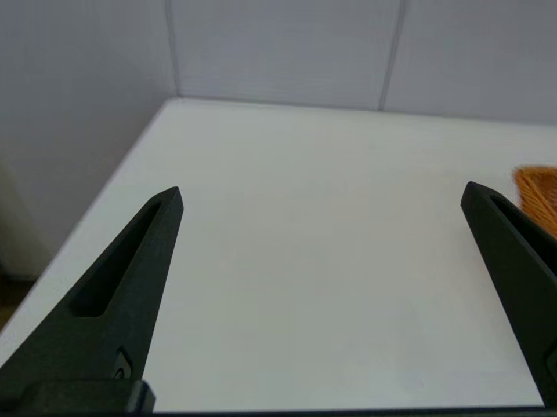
Depth check: is the point at (508, 102) in front of the point at (179, 152) from the camera's point of view?
(a) No (b) Yes
(a)
Verify: the point at (202, 99) has smaller depth from the camera than the point at (300, 352).
(a) Yes (b) No
(b)
Okay, how far behind the point at (463, 182) does the point at (365, 56) sit?
(a) 5.4 centimeters (b) 10.8 centimeters
(b)
Checking: how far is the point at (474, 46) from my camera right now?
(a) 192.2 centimeters (b) 132.7 centimeters (c) 91.7 centimeters (d) 63.3 centimeters
(d)
Say how far the point at (365, 56) is from the point at (463, 182).
(a) 49.8 centimeters (b) 28.0 centimeters
(b)
